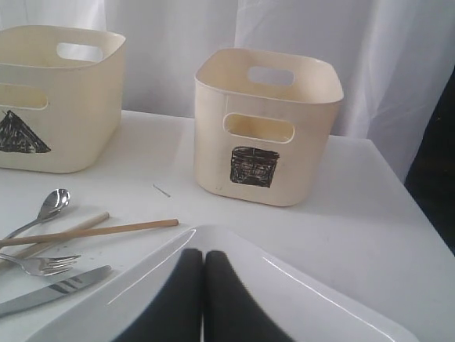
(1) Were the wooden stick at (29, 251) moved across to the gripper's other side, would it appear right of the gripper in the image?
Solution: yes
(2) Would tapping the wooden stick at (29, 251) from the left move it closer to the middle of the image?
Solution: yes
